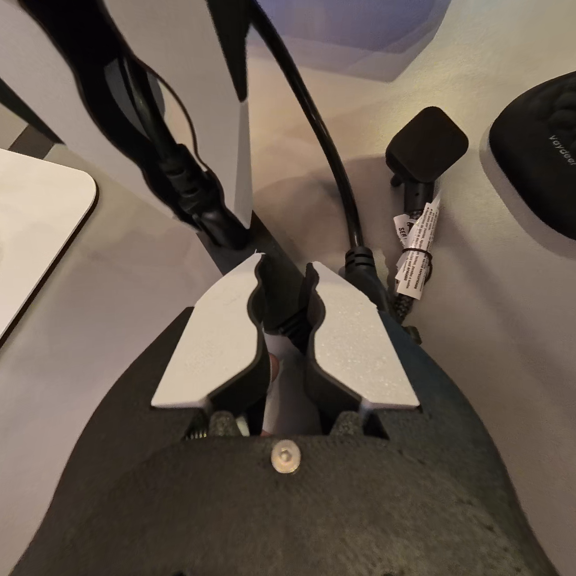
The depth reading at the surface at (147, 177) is 102 mm.
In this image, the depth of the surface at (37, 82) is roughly 75 mm.
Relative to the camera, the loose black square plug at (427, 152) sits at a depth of 136 mm.
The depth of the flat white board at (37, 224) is 195 mm.
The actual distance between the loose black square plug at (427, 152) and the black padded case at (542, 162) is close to 81 mm.
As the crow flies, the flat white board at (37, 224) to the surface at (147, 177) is 170 mm.
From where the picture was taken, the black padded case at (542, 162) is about 150 mm away.
